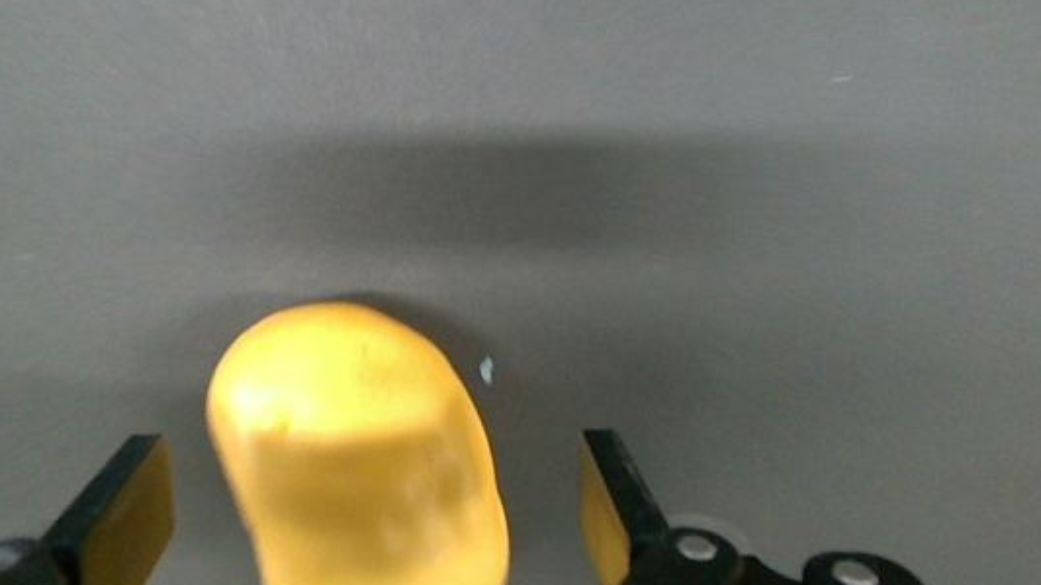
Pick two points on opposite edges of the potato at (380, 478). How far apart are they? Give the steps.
Actual span: about 6.2 cm
Edges: (246, 524), (488, 443)
Span in pixels = sqrt((488 - 246)^2 + (524 - 443)^2) = 255 px
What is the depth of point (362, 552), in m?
0.171
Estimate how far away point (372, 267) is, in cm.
20.5
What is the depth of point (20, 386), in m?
0.207
